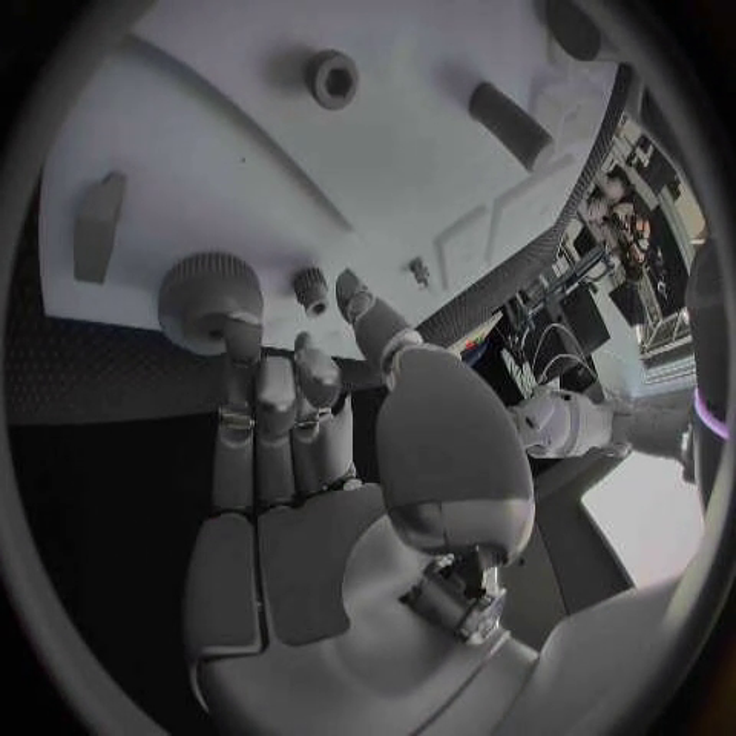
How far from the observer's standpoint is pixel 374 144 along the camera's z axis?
0.223ft

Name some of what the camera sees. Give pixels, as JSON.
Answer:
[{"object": "cylinder", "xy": [506, 124]}]

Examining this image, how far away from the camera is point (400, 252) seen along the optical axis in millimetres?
149

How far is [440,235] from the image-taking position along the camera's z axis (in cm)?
15.0

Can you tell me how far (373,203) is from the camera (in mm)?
97

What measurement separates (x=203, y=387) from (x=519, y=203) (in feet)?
1.111

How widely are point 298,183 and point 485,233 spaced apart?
180 millimetres

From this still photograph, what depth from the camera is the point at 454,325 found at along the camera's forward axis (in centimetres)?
47.5

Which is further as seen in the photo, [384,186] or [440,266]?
[440,266]

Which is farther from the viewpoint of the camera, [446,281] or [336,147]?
[446,281]

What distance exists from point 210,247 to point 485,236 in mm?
225

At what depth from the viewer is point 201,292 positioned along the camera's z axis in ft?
0.240

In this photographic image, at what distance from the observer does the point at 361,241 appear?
122mm

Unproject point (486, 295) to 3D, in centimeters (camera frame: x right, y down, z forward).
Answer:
(27.1, -12.5, 39.3)

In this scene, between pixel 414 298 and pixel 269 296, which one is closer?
pixel 269 296

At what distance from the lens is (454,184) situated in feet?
0.344

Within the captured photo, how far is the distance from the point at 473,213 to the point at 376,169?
0.105 m

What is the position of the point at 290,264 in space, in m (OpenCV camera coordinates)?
(-0.042, -0.048, 0.111)
